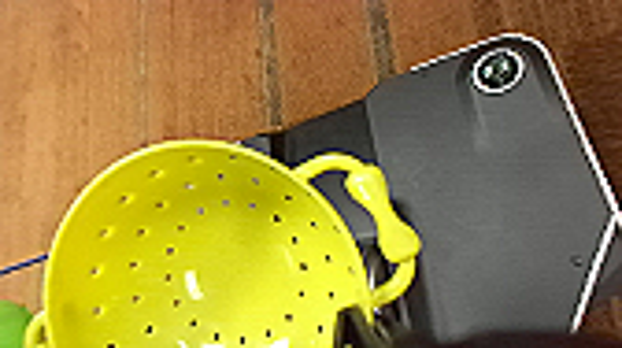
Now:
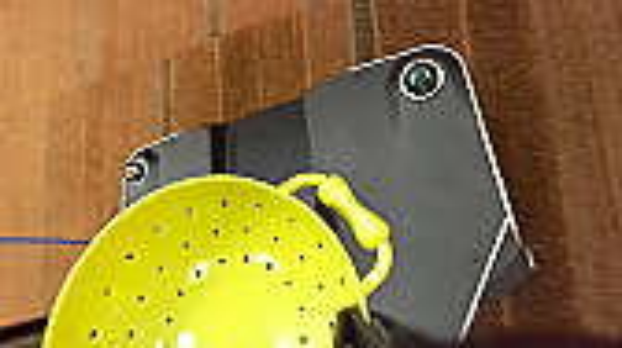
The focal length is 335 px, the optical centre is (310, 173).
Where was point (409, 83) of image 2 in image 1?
[483, 75]
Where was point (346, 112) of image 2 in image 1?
[413, 111]
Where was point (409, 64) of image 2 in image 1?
[483, 56]
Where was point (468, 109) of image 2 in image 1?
[556, 98]
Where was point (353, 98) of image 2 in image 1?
[420, 95]
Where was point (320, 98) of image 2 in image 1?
[383, 98]
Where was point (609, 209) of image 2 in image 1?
out of view
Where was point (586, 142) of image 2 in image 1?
out of view
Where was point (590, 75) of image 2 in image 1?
out of view
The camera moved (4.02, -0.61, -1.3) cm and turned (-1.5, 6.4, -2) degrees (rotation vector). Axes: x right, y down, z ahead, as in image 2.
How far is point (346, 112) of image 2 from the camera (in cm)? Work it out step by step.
In image 1: (413, 111)
Lens distortion: small
With the camera's turn undone = (413, 111) rotated by (1.5, -6.4, 2) degrees = (376, 107)
Parallax in x = 376 - 346 = 30 px
Pixels from centre = 376 - 310 = 66 px
Depth = (focal length * move right - pixels from centre * move ahead) / parallax = (335 * 4.02 - 66 * (-1.3)) / 30 = (1346.7 - (-85.8)) / 30 = 1432.5 / 30 = 47.8 cm
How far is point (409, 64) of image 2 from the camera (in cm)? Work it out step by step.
In image 1: (483, 56)
Lens distortion: small
With the camera's turn undone = (483, 56) rotated by (1.5, -6.4, 2) degrees = (443, 57)
Parallax in x = 443 - 409 = 34 px
Pixels from centre = 443 - 310 = 133 px
Depth = (focal length * move right - pixels from centre * move ahead) / parallax = (335 * 4.02 - 133 * (-1.3)) / 34 = (1346.7 - (-172.9)) / 34 = 1519.6 / 34 = 44.7 cm
